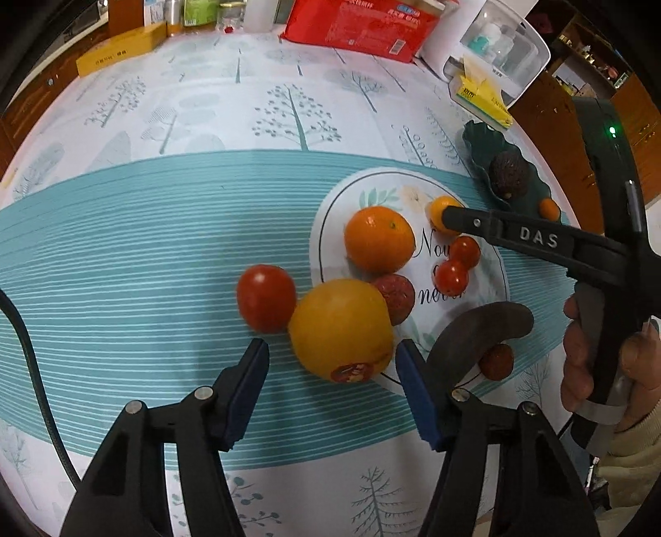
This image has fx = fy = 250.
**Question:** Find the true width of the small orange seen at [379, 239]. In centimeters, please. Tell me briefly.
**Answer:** Looks like 4.3 cm.

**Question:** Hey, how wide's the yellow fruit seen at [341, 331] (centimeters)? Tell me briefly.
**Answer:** The yellow fruit seen at [341, 331]: about 4.5 cm.

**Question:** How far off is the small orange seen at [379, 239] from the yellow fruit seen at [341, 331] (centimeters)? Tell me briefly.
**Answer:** Best guess: 6.7 cm.

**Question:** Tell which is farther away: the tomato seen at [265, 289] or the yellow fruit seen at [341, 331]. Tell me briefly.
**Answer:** the tomato

